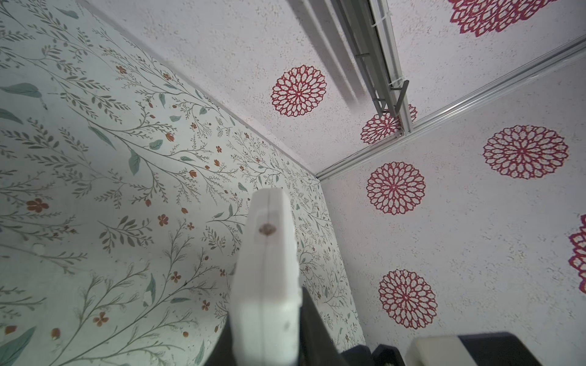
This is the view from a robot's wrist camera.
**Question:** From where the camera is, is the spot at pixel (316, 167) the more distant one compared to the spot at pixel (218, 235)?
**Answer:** Yes.

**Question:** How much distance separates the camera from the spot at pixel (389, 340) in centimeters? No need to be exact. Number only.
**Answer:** 70

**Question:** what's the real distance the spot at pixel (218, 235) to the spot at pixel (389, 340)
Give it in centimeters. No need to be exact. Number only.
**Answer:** 72

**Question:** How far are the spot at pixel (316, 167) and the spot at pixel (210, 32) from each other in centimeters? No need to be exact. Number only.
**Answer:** 67

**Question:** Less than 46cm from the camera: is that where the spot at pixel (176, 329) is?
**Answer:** Yes.

